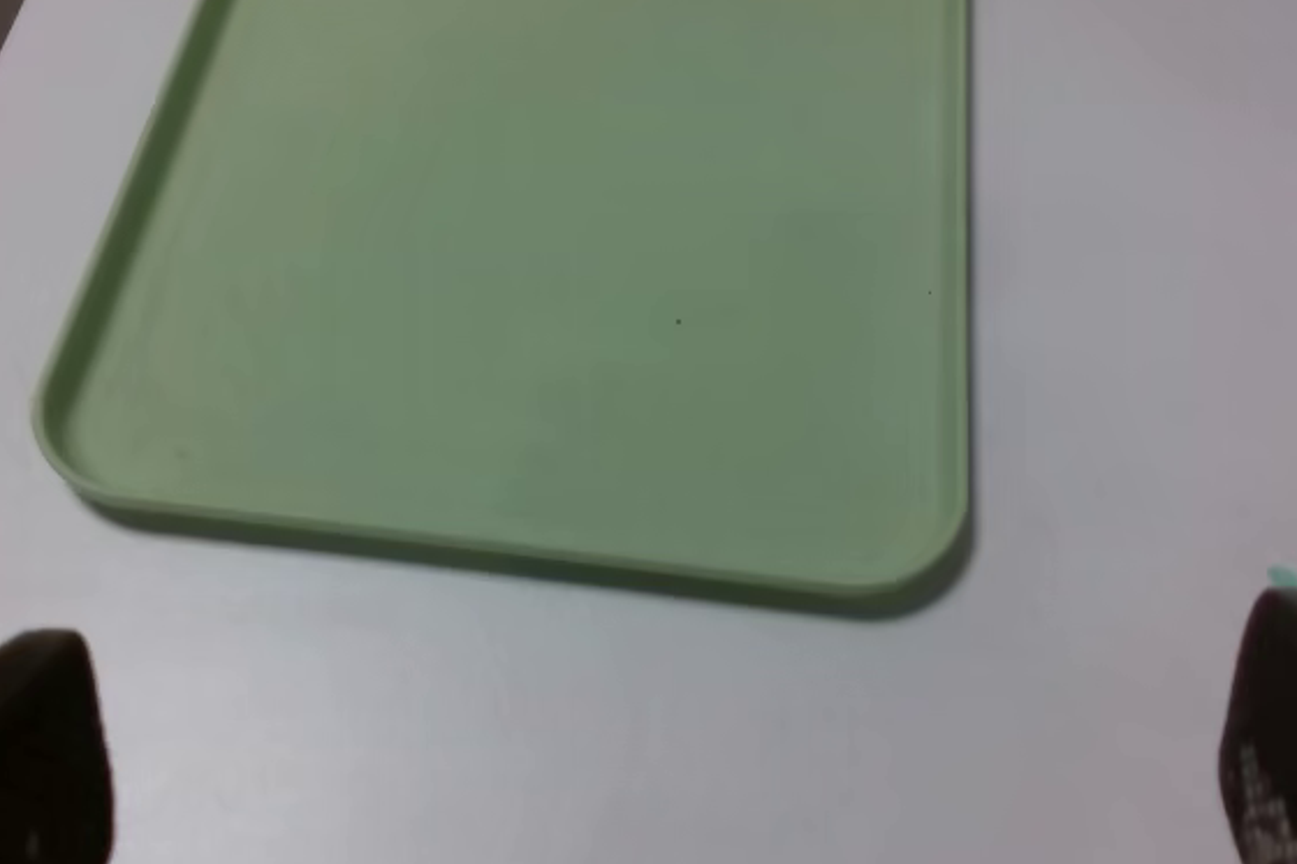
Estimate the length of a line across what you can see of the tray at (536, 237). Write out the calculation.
Actual size: about 27.5 cm
Edge pixels: (119, 203), (964, 203)
Size in the image = 964 - 119 = 845 px
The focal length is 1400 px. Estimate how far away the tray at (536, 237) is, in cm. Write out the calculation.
Depth = focal length * actual size / size in the image = 1400 * 27.5 / 845 = 45.6 cm
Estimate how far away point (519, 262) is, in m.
0.452
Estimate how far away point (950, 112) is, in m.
0.484
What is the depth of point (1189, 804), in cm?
35.5
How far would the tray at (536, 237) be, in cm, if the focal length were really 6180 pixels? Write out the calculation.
Depth = focal length * actual size / size in the image = 6180 * 27.5 / 845 = 201.1 cm
